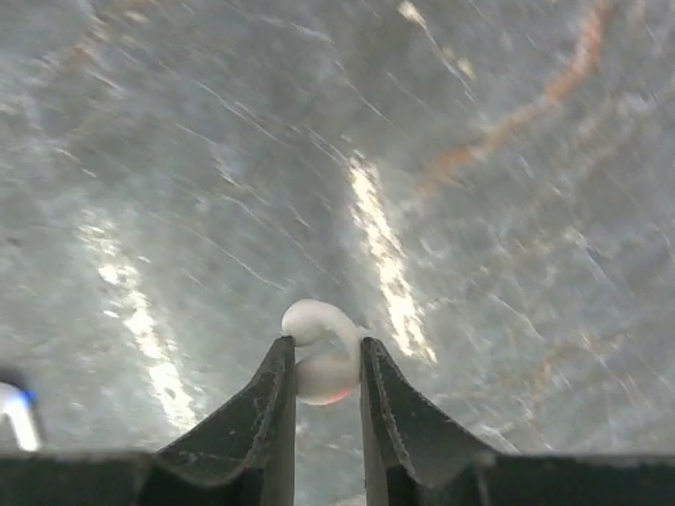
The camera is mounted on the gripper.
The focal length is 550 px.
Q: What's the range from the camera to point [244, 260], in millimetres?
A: 191 mm
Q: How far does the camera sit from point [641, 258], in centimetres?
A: 20.1 cm
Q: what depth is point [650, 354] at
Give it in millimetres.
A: 210 mm
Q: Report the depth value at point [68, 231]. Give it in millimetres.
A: 184 mm
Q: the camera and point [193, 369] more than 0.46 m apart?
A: no
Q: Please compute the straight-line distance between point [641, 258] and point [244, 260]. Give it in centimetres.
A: 14.4 cm
